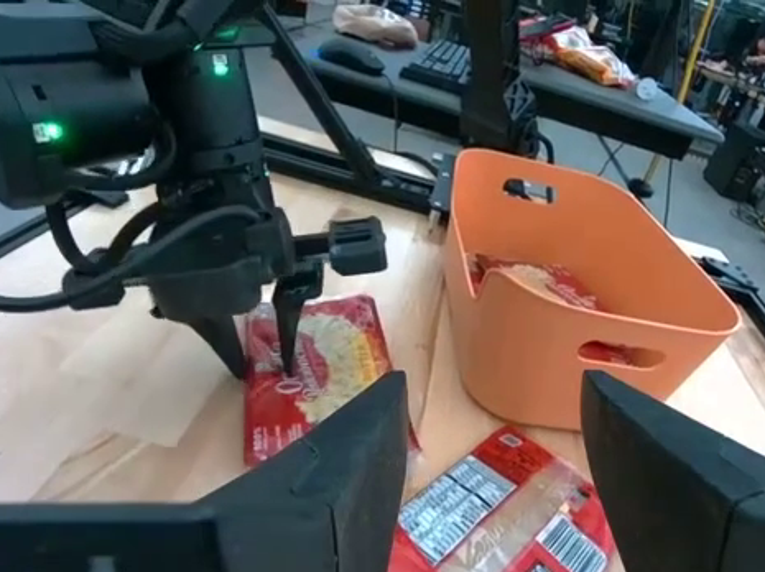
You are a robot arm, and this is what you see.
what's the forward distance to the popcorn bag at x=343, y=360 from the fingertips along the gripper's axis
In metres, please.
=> 0.254
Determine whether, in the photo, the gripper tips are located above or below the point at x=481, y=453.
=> Above
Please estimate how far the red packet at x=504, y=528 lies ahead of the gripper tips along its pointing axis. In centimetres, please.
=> 14.3
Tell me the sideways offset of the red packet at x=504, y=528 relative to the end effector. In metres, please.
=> right by 0.020
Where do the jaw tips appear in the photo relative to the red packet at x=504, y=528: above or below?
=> Above
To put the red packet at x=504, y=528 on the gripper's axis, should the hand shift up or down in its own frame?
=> down
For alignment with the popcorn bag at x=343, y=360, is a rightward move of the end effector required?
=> No
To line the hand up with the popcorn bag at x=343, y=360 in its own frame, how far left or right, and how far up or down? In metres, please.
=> left by 0.089, then down by 0.124
